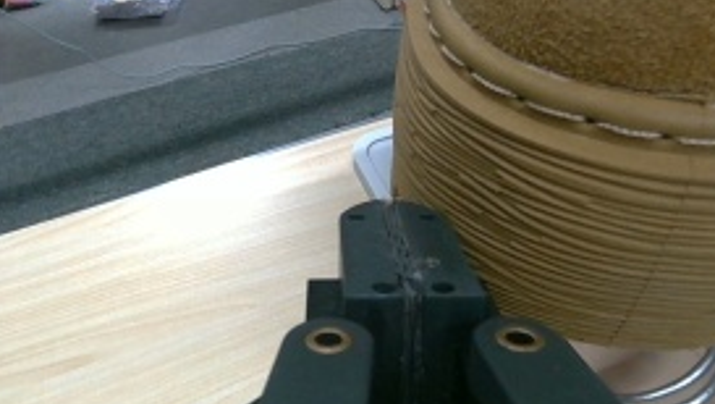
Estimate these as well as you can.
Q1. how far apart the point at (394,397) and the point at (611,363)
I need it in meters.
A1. 0.167 meters

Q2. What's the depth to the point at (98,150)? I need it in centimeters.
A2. 139.2 centimeters

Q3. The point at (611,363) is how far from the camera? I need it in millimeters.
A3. 221 millimeters

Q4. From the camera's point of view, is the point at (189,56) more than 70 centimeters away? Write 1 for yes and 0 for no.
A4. 1

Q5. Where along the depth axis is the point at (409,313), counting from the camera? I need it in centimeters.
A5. 8.5 centimeters

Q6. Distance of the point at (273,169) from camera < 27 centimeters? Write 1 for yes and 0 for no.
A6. 0

